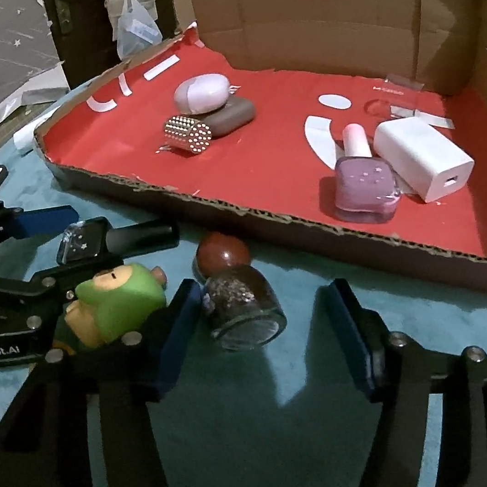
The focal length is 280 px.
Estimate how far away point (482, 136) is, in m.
0.177
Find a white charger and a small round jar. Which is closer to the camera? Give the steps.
White charger: at (418, 152), depth ≈ 14.7 cm
Small round jar: at (245, 316), depth ≈ 9.6 cm
Compare the depths: 9.6 < 14.7
Closer: small round jar
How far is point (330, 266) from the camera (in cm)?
13.3
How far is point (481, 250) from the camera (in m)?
0.122
